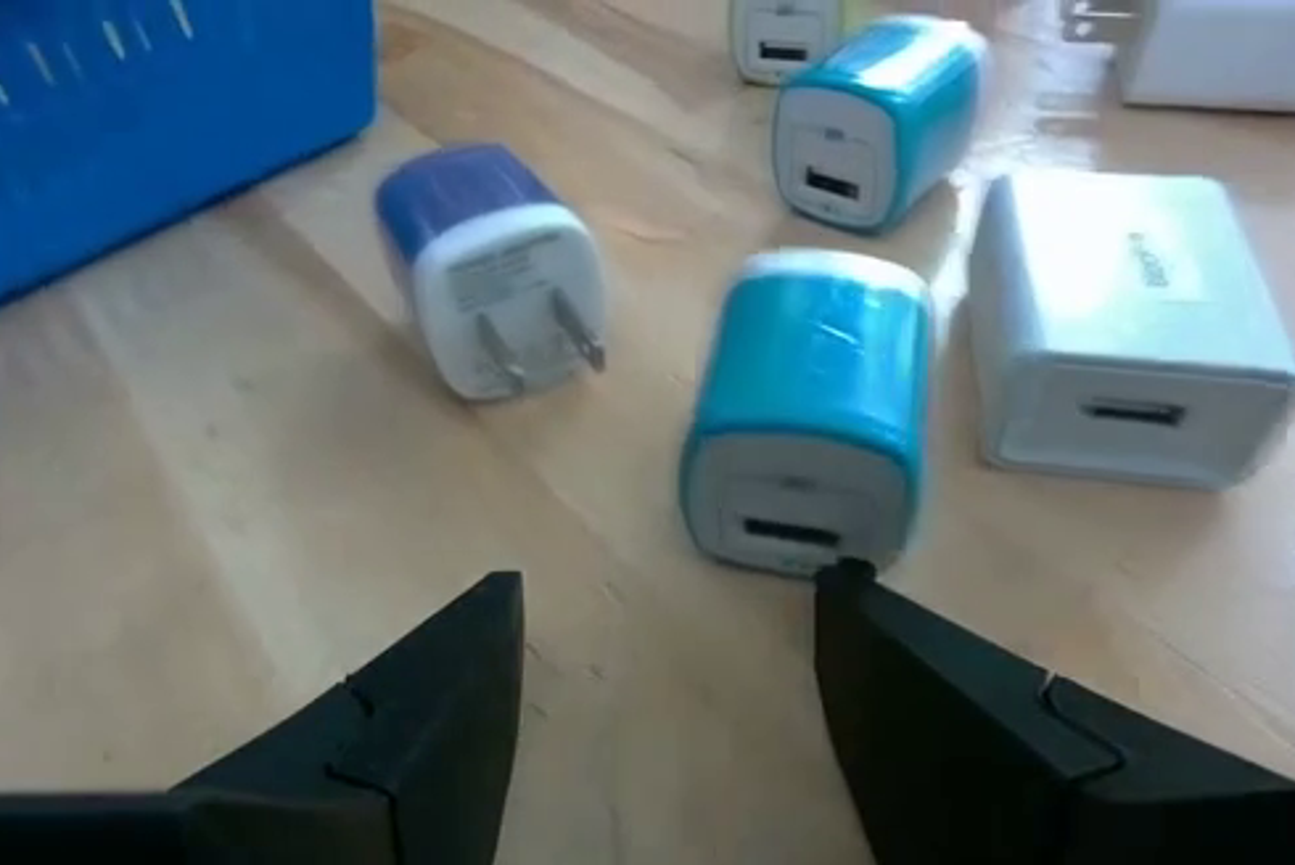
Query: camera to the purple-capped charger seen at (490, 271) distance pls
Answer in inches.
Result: roughly 5.1 inches
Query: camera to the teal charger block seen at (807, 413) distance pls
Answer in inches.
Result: roughly 3.9 inches
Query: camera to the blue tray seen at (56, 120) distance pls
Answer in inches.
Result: roughly 6.4 inches
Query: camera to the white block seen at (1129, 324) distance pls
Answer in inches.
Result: roughly 4.5 inches
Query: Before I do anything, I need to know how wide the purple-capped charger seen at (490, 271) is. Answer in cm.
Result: roughly 3.0 centimeters
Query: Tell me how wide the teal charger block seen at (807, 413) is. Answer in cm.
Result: roughly 2.7 centimeters
